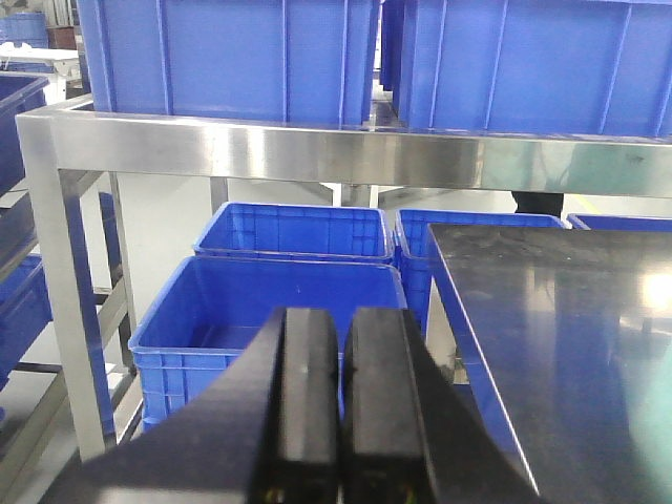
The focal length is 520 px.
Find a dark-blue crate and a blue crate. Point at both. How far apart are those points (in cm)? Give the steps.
Dark-blue crate: at (412, 230), depth ≈ 116.7 cm
Blue crate: at (244, 230), depth ≈ 123.8 cm
Difference across the image ≈ 38.9 cm
Depth difference = 123.8 − 116.7 = 7.1 cm
Distance = √(difference across the image² + depth difference²) = √(38.9² + 7.1²) = 39.5 cm
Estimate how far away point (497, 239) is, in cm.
57.5
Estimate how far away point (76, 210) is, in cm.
62.1
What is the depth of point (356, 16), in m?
0.56
